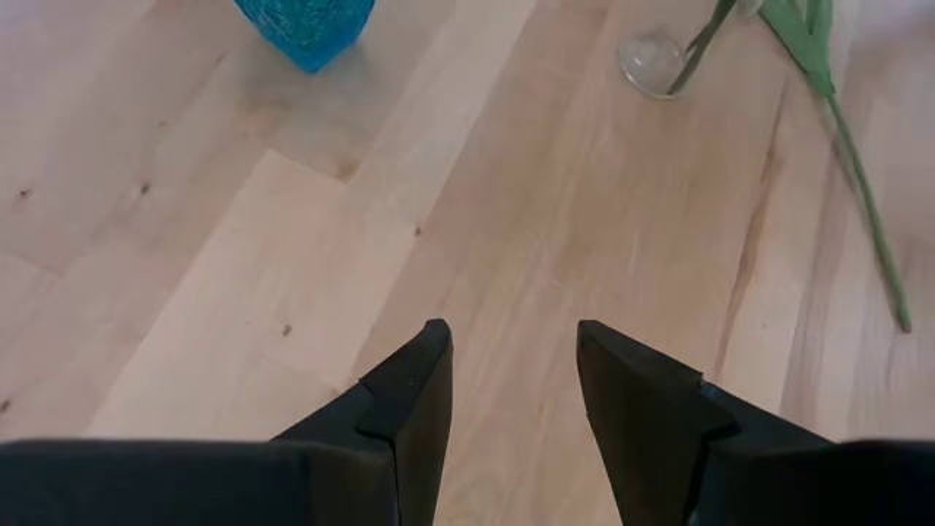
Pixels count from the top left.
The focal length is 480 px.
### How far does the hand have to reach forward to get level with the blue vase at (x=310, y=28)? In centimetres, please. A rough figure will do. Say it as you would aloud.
Sixteen centimetres

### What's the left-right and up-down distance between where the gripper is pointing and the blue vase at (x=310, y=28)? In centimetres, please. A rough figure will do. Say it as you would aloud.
Left: nine centimetres; up: nine centimetres

